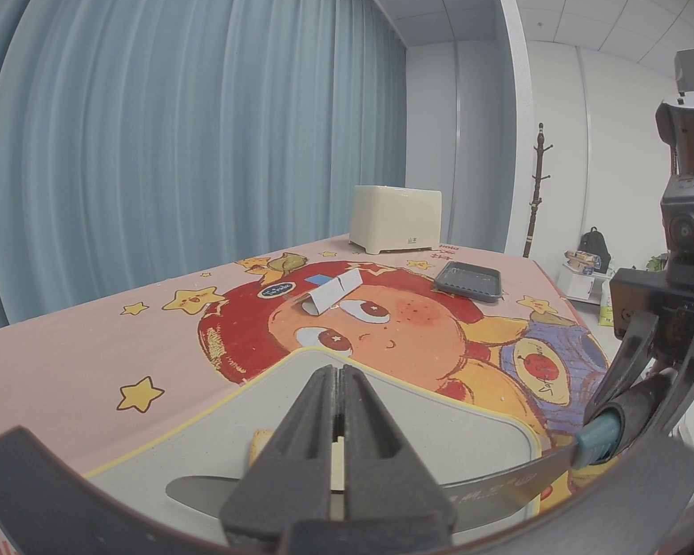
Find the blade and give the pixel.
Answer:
[491,490]

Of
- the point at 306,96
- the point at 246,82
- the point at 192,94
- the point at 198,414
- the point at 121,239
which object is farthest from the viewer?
the point at 306,96

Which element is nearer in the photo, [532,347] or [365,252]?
[532,347]

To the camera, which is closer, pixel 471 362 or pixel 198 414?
pixel 198 414

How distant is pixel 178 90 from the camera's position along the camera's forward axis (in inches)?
19.97

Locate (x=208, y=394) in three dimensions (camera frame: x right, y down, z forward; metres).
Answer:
(-0.098, 0.087, 0.143)

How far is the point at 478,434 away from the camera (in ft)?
0.409

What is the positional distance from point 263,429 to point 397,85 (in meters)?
2.900

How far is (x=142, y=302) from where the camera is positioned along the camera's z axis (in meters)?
0.239

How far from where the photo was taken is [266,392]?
0.496 feet

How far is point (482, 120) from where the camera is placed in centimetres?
199.2

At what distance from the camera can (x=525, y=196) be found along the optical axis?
1.469 m

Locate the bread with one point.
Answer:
[261,445]

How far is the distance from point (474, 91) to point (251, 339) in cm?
310.3

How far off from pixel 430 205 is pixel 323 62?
4.134ft

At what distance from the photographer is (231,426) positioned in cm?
12.0

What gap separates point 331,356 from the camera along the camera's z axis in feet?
0.641

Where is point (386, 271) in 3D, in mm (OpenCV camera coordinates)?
(73, -10, 427)

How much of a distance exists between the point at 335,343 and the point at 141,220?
2.560 feet
